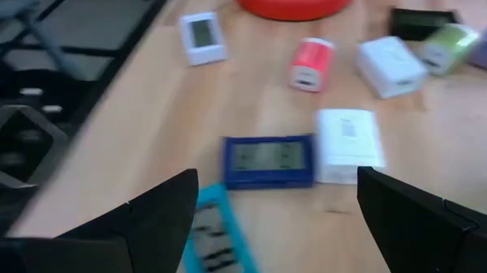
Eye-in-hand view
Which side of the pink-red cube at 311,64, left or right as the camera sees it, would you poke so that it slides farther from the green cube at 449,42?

right

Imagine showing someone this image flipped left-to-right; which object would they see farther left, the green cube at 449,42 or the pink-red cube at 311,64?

the green cube

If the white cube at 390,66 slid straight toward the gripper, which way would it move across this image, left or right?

left

